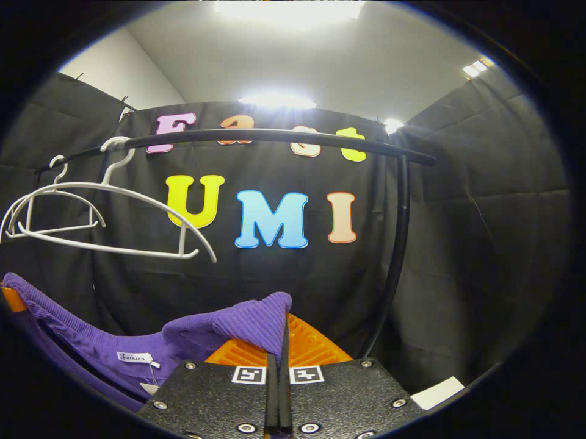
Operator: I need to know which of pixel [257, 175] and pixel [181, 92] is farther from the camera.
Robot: pixel [181, 92]
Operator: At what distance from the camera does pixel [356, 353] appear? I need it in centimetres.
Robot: 104.7 centimeters
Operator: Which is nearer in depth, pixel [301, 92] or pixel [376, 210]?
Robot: pixel [376, 210]
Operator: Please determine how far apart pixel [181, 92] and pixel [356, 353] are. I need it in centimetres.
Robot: 432.6 centimeters
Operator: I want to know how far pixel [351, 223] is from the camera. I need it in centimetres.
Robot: 104.7 centimeters
